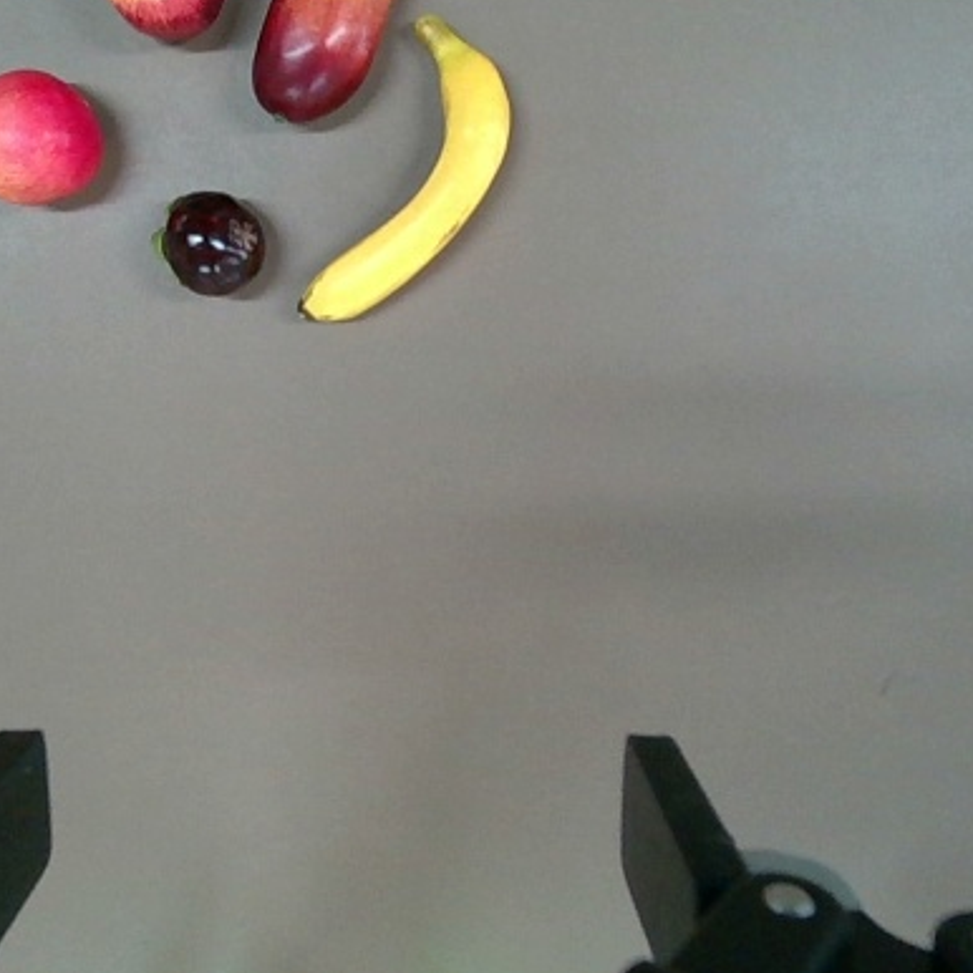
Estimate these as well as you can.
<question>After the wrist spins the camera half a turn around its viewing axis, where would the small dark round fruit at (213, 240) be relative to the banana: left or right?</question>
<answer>Right</answer>
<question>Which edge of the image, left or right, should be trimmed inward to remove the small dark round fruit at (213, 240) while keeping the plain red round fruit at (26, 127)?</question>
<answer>Right</answer>
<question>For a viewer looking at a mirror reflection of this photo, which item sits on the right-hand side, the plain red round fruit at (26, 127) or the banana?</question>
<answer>The plain red round fruit</answer>
